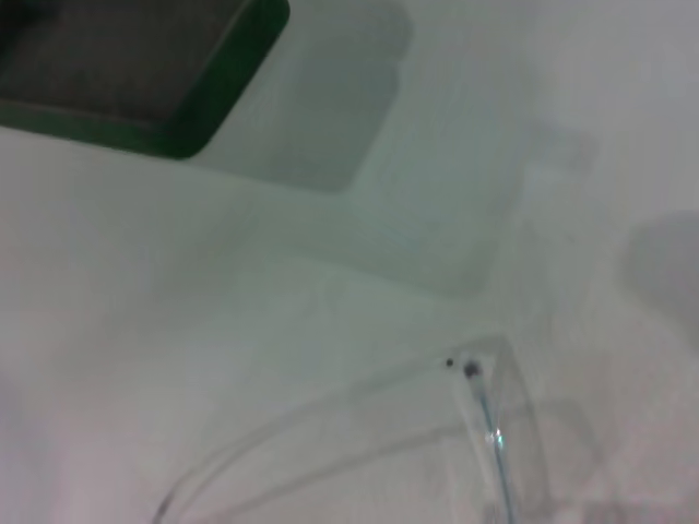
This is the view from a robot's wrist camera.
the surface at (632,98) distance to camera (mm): 265
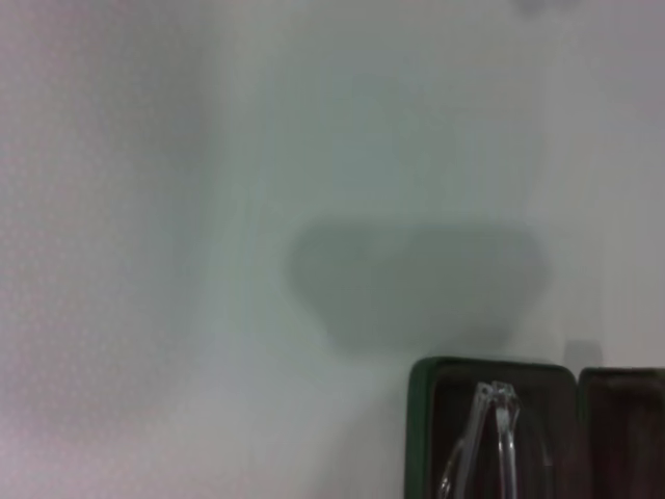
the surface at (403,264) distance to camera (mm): 251
